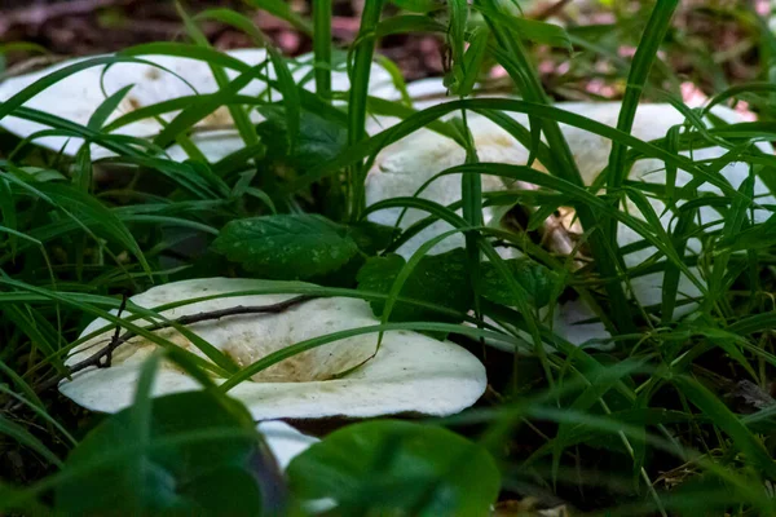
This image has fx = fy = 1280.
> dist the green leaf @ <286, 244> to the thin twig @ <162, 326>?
6.0 cm
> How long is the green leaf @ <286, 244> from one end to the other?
4.7 cm
